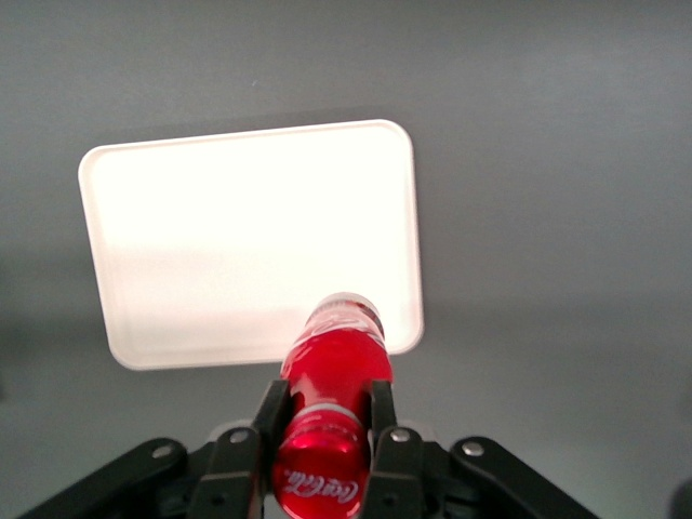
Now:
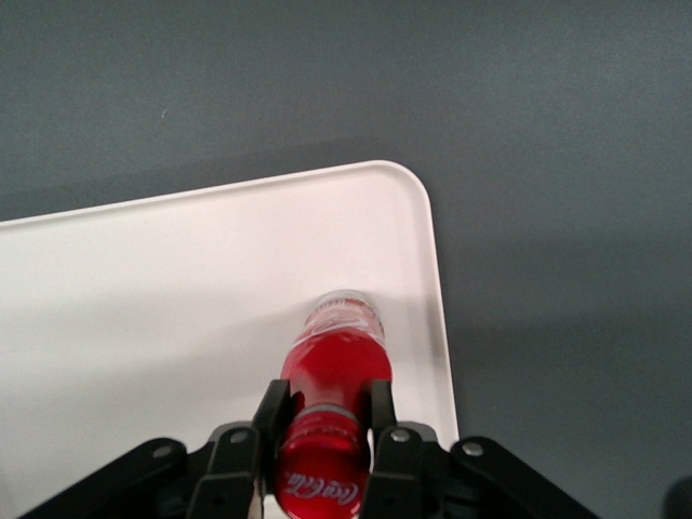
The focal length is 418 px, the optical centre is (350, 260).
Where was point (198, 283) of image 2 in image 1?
[261, 189]
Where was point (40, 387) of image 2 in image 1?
[157, 248]
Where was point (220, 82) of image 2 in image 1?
[287, 68]
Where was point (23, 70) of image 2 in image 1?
[174, 54]
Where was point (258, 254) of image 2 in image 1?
[300, 173]
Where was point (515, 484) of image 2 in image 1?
on the gripper
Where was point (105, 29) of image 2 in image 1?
[224, 33]
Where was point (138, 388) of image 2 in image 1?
[217, 254]
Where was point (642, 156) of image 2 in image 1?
[537, 131]
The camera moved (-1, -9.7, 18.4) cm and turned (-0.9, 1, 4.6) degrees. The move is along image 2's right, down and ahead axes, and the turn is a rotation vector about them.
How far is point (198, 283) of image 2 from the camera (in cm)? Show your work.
In image 1: (261, 189)
Lens distortion: small
Without the rotation = (261, 189) rotated by (0.9, -1, -4.6) degrees = (247, 190)
Parallax in y = 190 − 283 = -93 px
Pixels from centre = 190 − 260 = -70 px
Depth = (focal length × move down − pixels from centre × move ahead) ÷ parallax = (418 × (-9.7) − (-70) × 18.4) ÷ (-93) = (-4054.6 − (-1288)) ÷ (-93) = -2766.6 ÷ (-93) = 29.7 cm
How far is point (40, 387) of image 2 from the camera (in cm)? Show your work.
In image 1: (157, 248)
Lens distortion: small
Without the rotation = (157, 248) rotated by (0.9, -1, -4.6) degrees = (147, 257)
Parallax in y = 257 − 387 = -130 px
Pixels from centre = 257 − 260 = -3 px
Depth = (focal length × move down − pixels from centre × move ahead) ÷ parallax = (418 × (-9.7) − (-3) × 18.4) ÷ (-130) = (-4054.6 − (-55.2)) ÷ (-130) = -3999.4 ÷ (-130) = 30.8 cm
